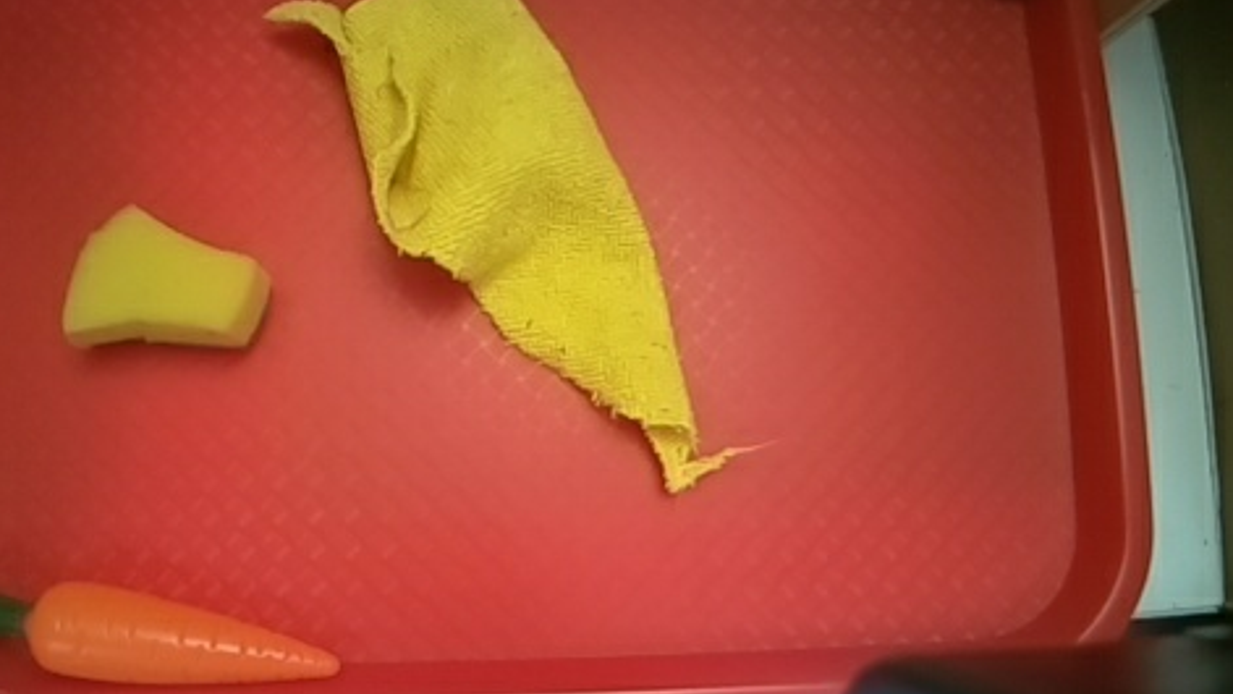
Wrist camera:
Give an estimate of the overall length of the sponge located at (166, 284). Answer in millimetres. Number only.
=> 66
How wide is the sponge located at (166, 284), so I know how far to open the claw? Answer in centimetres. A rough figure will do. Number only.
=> 4
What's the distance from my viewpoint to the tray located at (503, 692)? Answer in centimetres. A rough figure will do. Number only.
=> 27
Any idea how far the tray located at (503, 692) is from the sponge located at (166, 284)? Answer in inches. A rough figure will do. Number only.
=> 7
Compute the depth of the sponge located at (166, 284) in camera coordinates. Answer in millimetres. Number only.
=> 278
